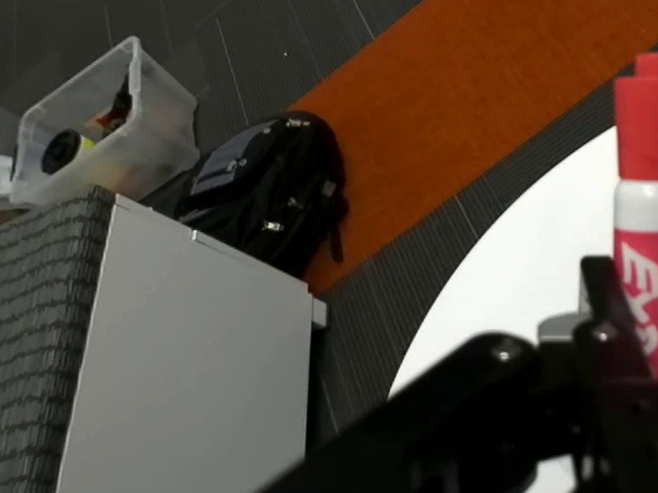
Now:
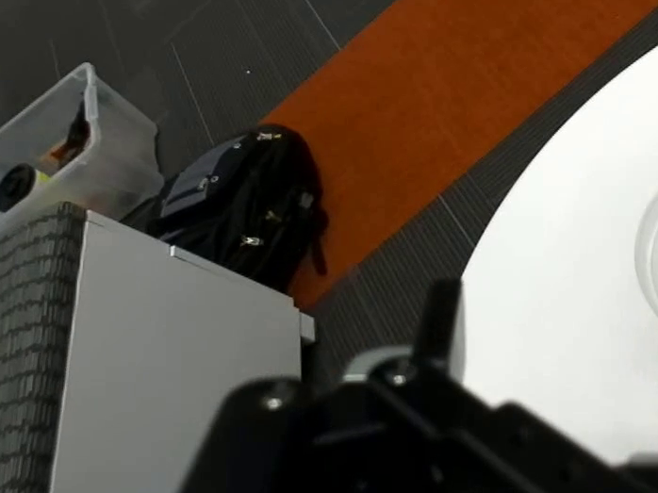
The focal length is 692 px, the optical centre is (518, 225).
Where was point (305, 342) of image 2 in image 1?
[316, 327]
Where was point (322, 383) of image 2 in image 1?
[332, 368]
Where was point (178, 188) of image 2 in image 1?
[209, 167]
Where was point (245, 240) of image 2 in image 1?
[266, 225]
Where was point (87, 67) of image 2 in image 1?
[133, 40]
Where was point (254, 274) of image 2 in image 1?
[272, 259]
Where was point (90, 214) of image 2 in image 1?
[119, 198]
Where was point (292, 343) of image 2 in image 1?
[304, 328]
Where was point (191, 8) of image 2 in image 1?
out of view
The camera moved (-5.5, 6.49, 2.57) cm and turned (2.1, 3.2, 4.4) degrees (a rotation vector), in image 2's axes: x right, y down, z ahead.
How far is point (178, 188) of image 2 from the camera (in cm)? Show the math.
In image 1: (209, 167)
Lens distortion: small
Without the rotation = (209, 167) rotated by (-2.1, -3.2, -4.4) degrees = (159, 217)
Disparity in y = 217 - 188 = 29 px
Pixels from centre = 217 - 225 = -8 px
Depth = (focal length * move down - pixels from centre * move ahead) / disparity = (692 * 6.49 - (-8) * 2.57) / 29 = (4491.08 - (-20.56)) / 29 = 4511.64 / 29 = 155.6 cm
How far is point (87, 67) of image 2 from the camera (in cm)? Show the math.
In image 1: (133, 40)
Lens distortion: small
Without the rotation = (133, 40) rotated by (-2.1, -3.2, -4.4) degrees = (72, 93)
Disparity in y = 93 - 67 = 26 px
Pixels from centre = 93 - 225 = -132 px
Depth = (focal length * move down - pixels from centre * move ahead) / disparity = (692 * 6.49 - (-132) * 2.57) / 26 = (4491.08 - (-339.24)) / 26 = 4830.32 / 26 = 185.8 cm
